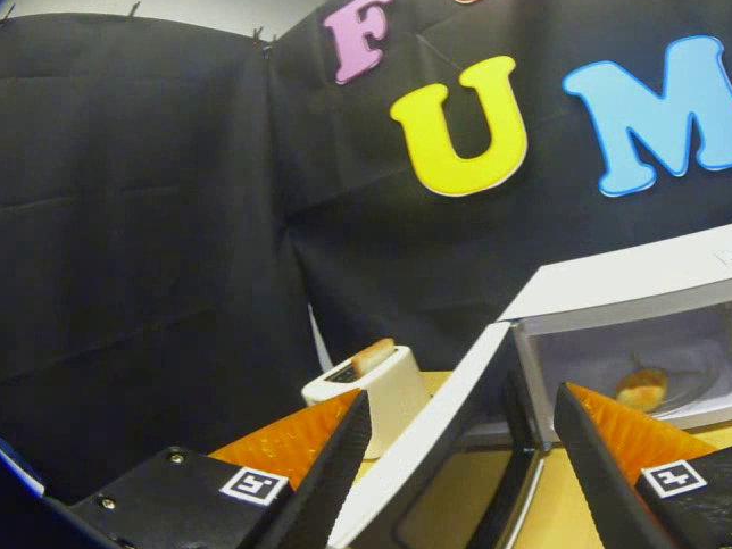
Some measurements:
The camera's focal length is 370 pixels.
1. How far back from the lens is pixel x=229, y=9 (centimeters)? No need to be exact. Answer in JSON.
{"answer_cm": 135}
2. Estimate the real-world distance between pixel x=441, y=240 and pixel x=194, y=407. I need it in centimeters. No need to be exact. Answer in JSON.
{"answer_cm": 75}
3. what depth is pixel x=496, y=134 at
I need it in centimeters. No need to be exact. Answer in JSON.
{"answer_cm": 68}
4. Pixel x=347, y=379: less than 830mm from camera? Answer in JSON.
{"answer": true}
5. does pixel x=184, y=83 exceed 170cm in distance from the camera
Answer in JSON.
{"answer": false}
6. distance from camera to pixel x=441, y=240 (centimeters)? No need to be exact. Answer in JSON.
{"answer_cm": 81}
